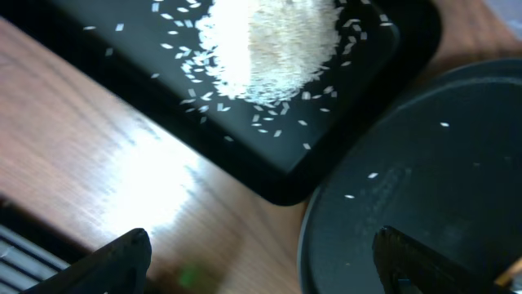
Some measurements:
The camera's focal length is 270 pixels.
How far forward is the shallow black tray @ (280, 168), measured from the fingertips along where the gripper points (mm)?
About 143 mm.
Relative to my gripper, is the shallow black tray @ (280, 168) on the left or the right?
Hmm, right.
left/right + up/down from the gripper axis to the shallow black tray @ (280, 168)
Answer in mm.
It's 17 mm right and 54 mm down.
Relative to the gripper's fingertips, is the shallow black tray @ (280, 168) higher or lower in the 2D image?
The shallow black tray @ (280, 168) is higher in the 2D image.
